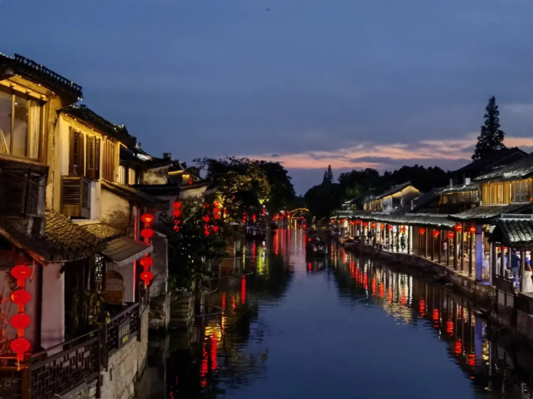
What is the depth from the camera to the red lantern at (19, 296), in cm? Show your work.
Edges: (10, 296), (31, 296)
Real span across the line of sight ≈ 37.1 cm
Span in pixels = 31 - 10 = 21 px
Focal length ≈ 680 px
Distance = focal length · real span / span in pixels = 680 · 37.1 / 21 = 1201.3 cm
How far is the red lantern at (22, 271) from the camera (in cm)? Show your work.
Edges: (10, 271), (32, 271)
Real span across the line of sight ≈ 38.5 cm
Span in pixels = 32 - 10 = 22 px
Distance = focal length · real span / span in pixels = 680 · 38.5 / 22 = 1190.0 cm
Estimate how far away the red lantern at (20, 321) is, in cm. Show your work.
Edges: (9, 321), (30, 321)
Real span across the line of sight ≈ 37.4 cm
Span in pixels = 30 - 9 = 21 px
Distance = focal length · real span / span in pixels = 680 · 37.4 / 21 = 1211.0 cm
